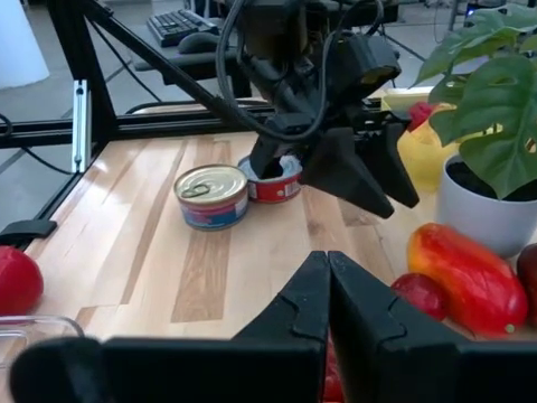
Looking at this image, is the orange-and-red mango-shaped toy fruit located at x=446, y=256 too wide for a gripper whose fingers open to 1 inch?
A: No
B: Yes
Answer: B
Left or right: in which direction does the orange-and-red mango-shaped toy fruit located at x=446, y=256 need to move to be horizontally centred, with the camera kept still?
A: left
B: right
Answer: A
